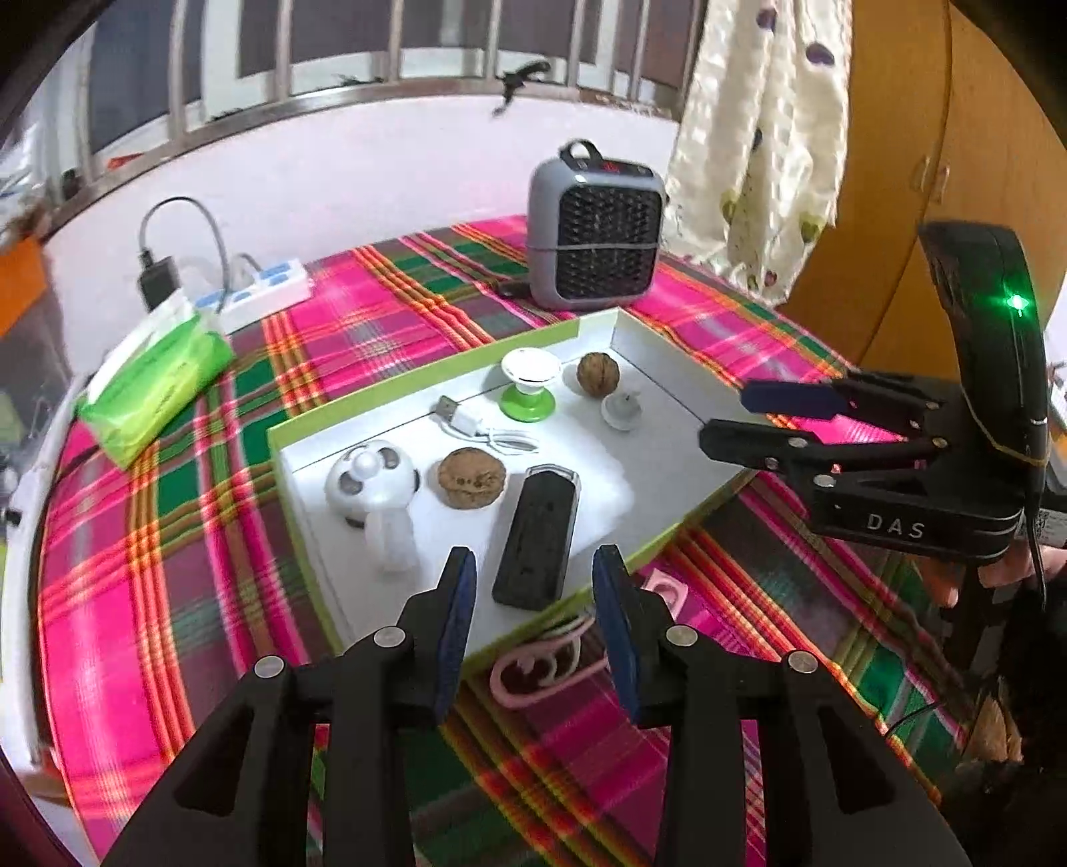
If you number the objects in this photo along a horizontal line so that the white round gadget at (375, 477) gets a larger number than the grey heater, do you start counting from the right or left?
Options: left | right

right

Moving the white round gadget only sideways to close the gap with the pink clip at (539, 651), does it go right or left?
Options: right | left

right

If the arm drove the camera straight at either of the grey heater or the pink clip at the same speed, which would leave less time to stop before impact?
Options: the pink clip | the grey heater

the pink clip

